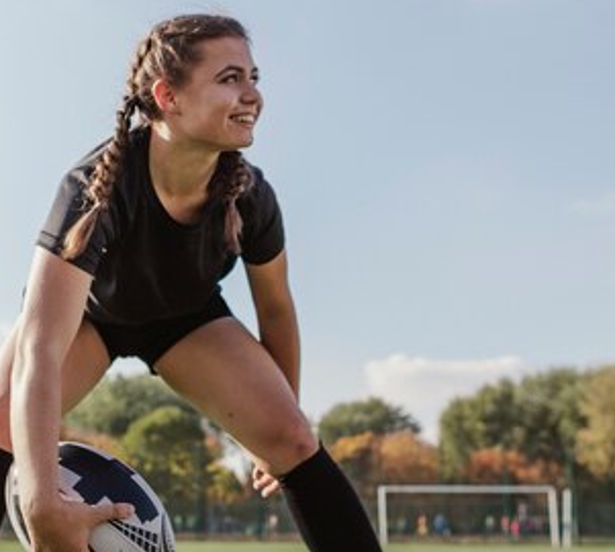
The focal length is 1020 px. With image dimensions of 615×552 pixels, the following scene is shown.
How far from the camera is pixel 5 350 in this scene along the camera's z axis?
359 cm

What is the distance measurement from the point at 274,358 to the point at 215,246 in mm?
656

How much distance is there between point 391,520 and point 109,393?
121 feet

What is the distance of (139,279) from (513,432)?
6949cm

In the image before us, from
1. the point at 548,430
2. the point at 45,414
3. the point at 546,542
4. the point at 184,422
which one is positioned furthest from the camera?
the point at 548,430

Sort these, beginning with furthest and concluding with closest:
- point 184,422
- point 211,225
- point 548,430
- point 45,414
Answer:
point 548,430 → point 184,422 → point 211,225 → point 45,414

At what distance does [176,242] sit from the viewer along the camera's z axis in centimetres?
345

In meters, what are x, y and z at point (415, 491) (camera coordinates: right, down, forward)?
(4.05, 7.96, 38.21)

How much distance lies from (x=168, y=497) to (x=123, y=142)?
1286 inches

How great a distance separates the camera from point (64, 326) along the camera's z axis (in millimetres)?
3004

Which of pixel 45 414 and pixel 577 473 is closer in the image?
pixel 45 414

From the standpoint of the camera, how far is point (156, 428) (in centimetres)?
4946

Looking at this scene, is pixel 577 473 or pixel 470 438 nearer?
pixel 577 473

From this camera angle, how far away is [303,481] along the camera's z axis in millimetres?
3739

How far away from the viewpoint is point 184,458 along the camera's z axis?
36787 mm

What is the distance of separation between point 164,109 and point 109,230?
43 centimetres

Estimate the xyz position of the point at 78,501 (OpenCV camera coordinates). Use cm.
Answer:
(-61, 60, 288)

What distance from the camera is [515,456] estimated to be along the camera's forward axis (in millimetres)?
67271

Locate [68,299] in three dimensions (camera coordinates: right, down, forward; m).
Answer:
(-0.68, 0.06, 3.02)

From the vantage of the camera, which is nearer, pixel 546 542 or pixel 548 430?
pixel 546 542

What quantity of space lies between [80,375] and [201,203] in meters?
0.74

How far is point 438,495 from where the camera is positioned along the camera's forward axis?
3964 centimetres

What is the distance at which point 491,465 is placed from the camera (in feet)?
216
